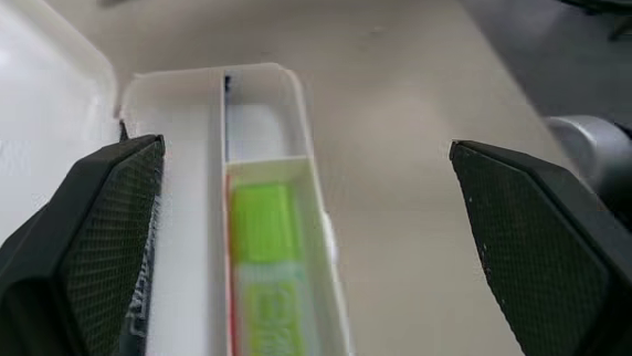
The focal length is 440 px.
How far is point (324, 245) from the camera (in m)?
0.167
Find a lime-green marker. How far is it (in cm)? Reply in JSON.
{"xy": [274, 333], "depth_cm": 14.4}
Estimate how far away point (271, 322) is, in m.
0.146
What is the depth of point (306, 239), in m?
0.169
